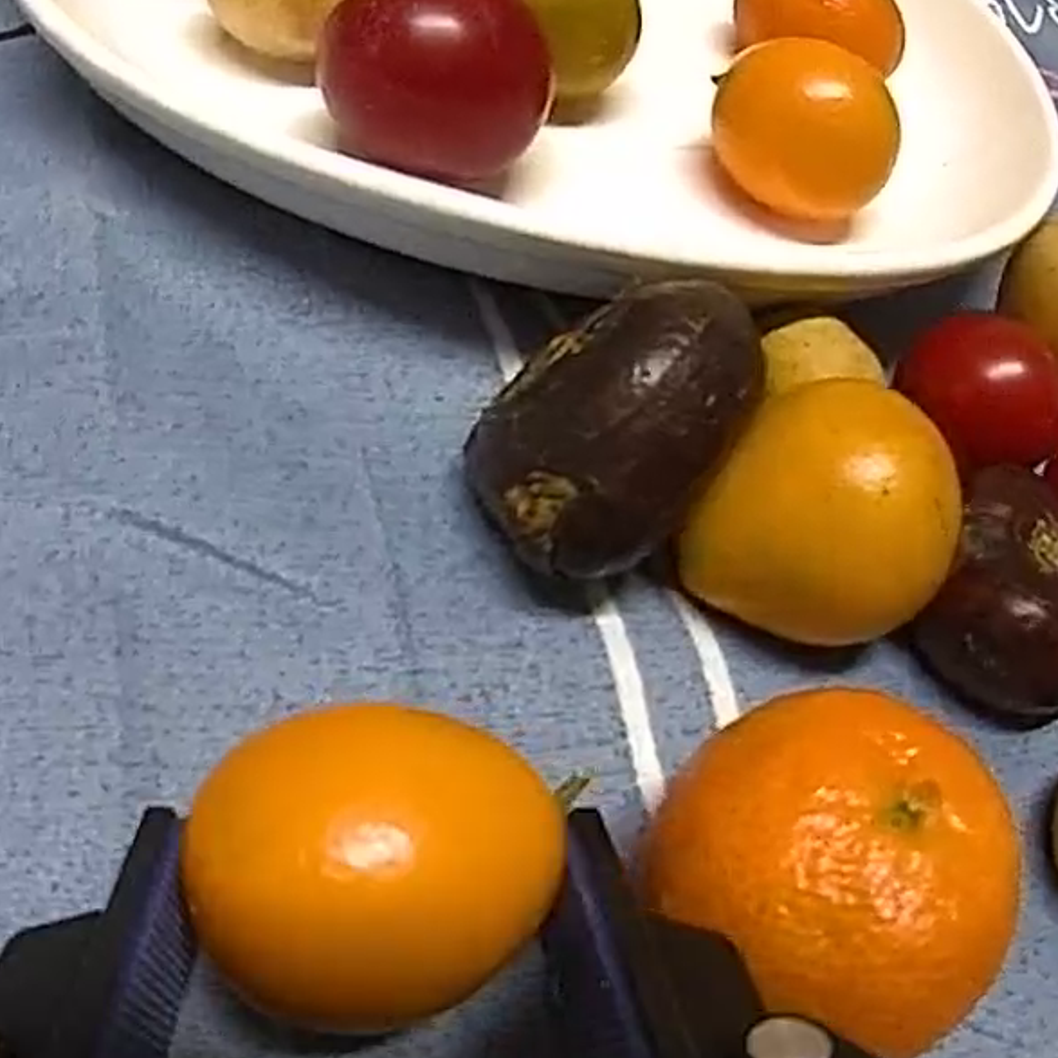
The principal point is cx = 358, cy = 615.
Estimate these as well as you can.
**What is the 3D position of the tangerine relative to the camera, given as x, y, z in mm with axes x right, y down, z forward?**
(47, 32, 100)

